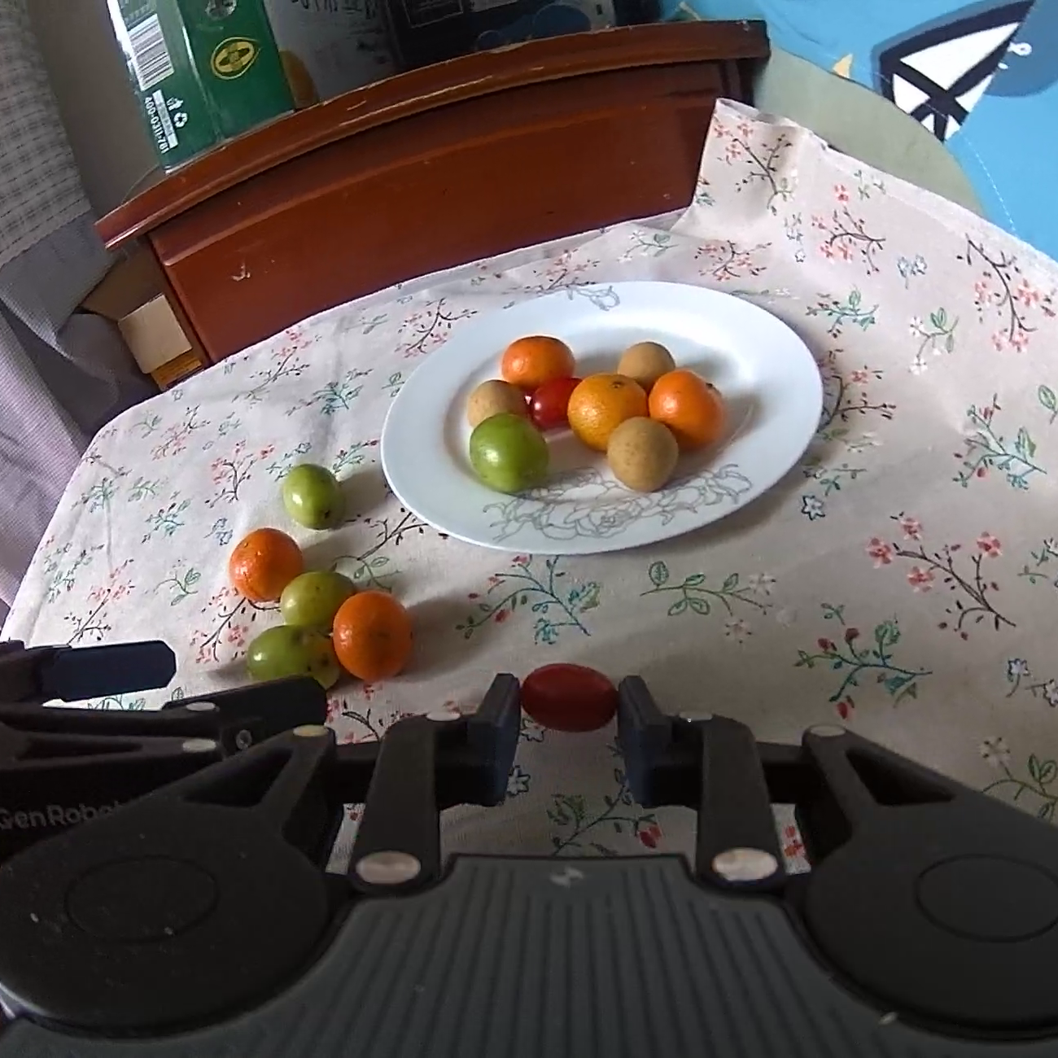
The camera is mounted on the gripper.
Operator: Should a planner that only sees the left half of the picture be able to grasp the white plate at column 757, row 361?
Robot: No.
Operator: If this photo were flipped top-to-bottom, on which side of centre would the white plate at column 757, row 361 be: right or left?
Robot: Right.
